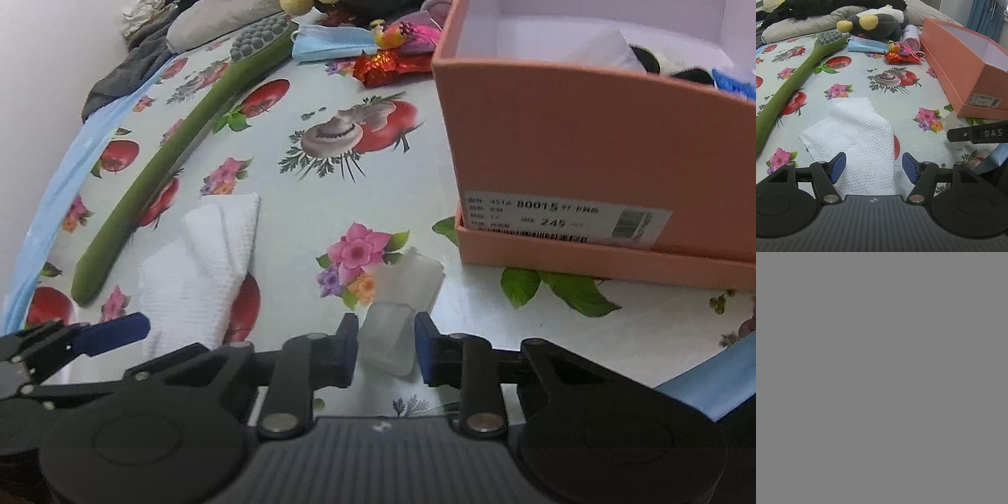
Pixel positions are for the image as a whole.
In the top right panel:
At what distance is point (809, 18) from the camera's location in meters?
0.50

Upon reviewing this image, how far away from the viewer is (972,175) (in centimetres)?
7.3

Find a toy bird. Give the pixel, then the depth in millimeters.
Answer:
[897, 48], 360 millimeters

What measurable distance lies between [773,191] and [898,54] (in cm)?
40.0

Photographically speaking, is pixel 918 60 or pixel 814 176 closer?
pixel 814 176

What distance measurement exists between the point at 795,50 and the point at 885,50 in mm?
309

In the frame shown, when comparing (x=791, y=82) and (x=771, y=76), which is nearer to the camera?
(x=791, y=82)

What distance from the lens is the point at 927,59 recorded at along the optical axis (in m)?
0.39

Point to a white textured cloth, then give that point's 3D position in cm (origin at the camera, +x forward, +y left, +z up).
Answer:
(855,135), at (20.7, 3.8, -1.4)

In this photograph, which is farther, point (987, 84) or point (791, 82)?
point (791, 82)

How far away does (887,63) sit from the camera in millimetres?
356

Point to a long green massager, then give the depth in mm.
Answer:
(783,91), 231 mm

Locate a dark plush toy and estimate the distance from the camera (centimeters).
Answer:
(874, 23), 34.2 centimeters

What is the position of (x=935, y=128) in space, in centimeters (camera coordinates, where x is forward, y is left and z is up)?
(23.5, -9.0, -0.5)

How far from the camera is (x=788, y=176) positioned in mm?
69

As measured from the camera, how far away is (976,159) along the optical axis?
0.676 ft

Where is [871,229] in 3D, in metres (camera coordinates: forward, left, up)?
(0.042, 0.003, -0.037)

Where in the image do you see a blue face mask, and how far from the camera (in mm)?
(864, 45), 377 mm

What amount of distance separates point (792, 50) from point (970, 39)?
0.66 m

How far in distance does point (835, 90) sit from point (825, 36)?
0.22 meters

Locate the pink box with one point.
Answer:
(971, 67)

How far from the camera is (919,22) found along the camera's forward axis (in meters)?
0.64

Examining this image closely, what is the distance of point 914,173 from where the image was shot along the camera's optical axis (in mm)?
105
